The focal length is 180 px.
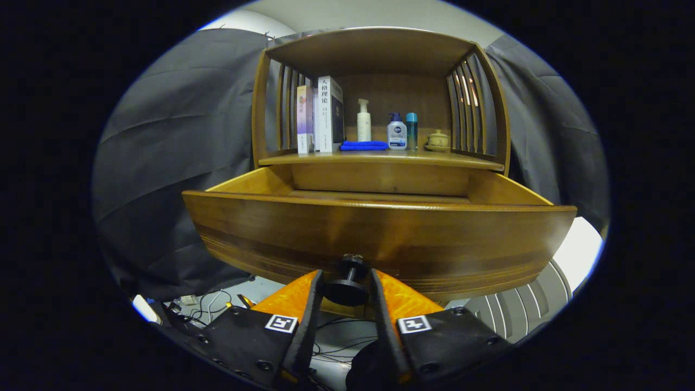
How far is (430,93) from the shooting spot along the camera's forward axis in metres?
0.503

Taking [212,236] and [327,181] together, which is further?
[327,181]

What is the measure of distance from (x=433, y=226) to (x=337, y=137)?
466 millimetres

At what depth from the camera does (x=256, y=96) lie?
304 mm

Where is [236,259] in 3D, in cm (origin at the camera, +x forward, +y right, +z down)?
(20.9, -16.9, 9.6)

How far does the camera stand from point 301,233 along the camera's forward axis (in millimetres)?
152

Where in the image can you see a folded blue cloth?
(364, 145)

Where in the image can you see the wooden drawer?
[379,234]

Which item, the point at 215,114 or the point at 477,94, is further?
the point at 215,114

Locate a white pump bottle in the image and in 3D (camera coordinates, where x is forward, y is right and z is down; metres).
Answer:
[364, 122], at (0.509, 0.041, -0.291)

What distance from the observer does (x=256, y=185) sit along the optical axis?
33.7 centimetres

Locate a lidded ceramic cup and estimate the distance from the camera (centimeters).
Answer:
[438,139], 48.9 centimeters

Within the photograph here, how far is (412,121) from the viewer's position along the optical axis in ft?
1.578

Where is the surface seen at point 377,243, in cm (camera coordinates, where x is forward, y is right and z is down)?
(13.9, 2.1, 3.7)

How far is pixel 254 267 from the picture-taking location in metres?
0.202

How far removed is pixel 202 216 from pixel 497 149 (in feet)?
1.780

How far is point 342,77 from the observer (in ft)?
1.780

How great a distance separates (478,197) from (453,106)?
42.4 cm

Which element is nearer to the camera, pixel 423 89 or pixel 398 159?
pixel 398 159

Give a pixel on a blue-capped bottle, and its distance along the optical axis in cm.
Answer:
(396, 132), 49.9 cm

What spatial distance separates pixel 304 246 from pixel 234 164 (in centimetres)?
88.8

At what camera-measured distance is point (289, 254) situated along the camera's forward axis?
0.170m
